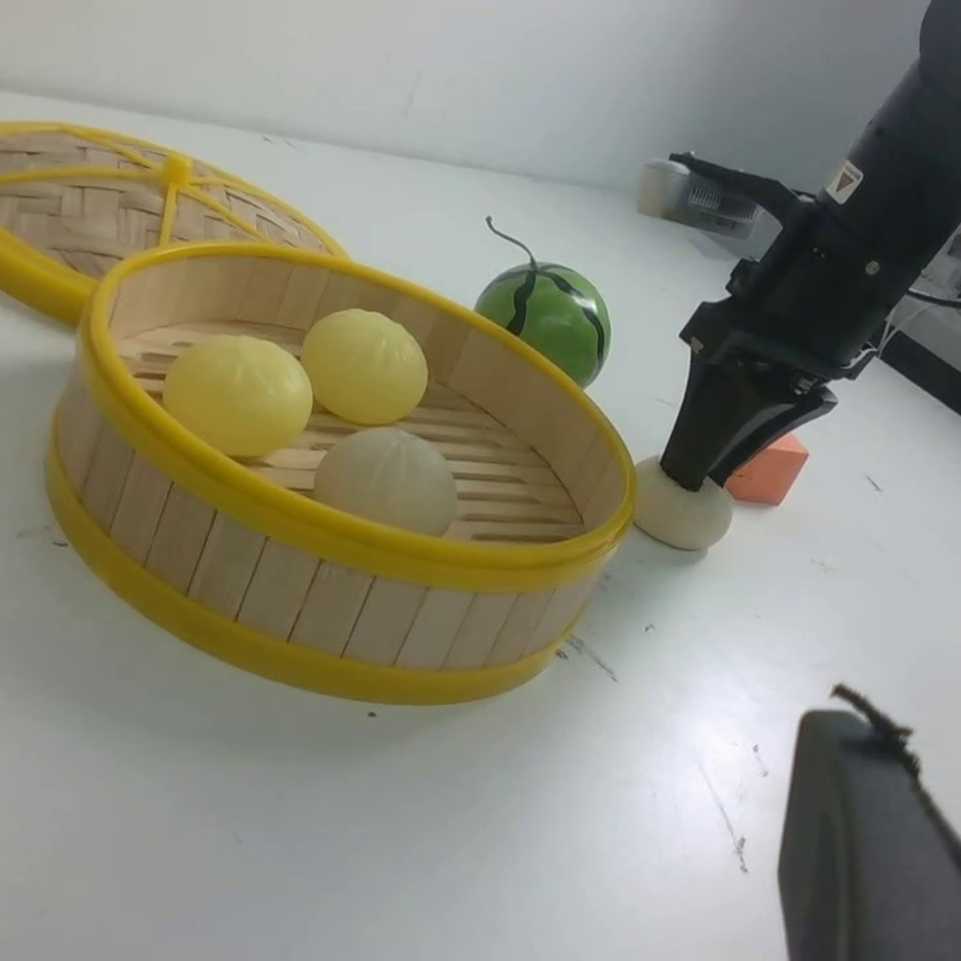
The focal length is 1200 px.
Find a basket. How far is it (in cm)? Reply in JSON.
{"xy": [350, 534], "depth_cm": 37.9}
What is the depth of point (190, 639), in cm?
40.5
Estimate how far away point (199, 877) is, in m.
0.331
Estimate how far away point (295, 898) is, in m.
0.337
